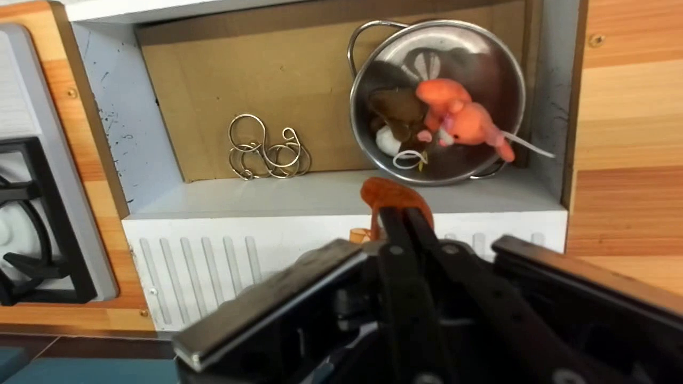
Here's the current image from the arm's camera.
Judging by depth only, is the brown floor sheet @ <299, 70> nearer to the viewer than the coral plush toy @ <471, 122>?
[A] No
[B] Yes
[A]
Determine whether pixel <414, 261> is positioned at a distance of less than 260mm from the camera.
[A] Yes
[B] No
[A]
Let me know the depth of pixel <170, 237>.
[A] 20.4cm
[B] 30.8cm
[B]
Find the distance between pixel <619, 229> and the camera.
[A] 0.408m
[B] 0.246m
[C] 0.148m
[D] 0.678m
[B]
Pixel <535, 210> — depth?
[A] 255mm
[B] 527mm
[A]
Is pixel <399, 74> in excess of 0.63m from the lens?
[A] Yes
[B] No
[B]
